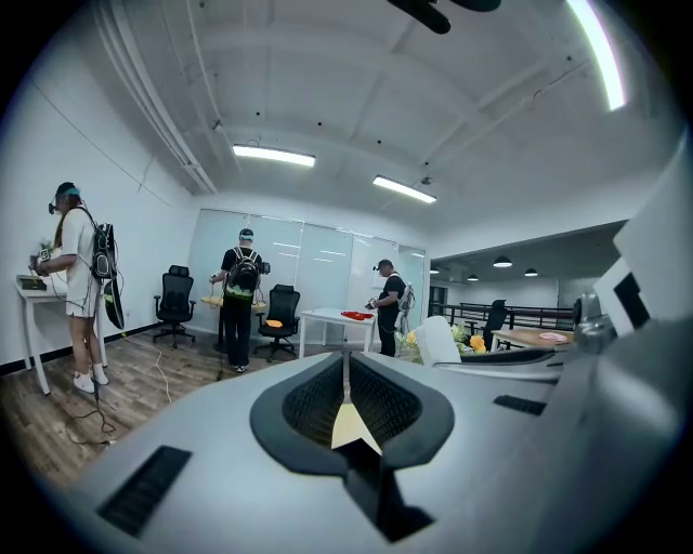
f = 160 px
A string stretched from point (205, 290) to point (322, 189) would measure 301.6 centimeters.
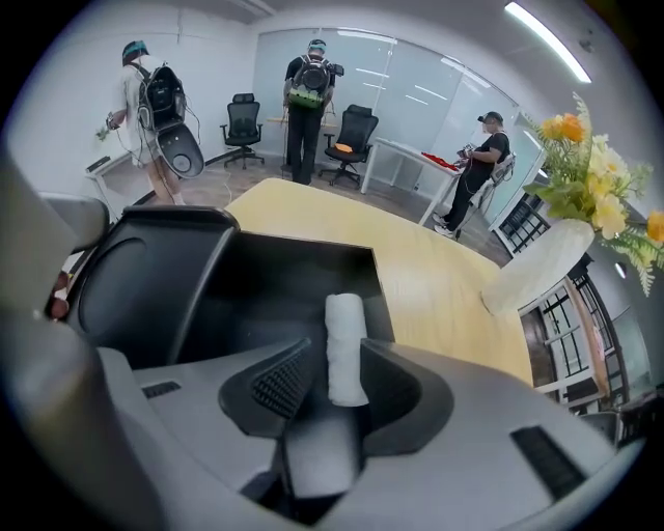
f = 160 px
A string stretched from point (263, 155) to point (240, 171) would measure 91.8 centimeters.
